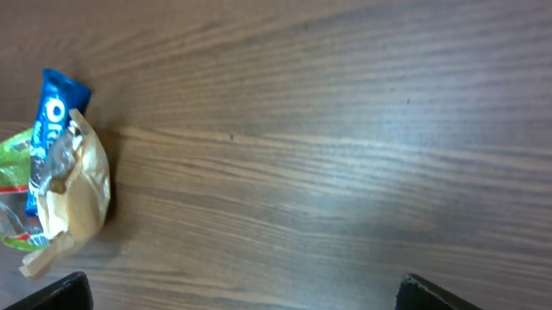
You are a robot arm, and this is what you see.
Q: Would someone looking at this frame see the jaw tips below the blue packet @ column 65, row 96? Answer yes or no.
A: Yes.
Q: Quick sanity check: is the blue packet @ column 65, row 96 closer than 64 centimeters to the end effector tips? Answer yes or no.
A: Yes.
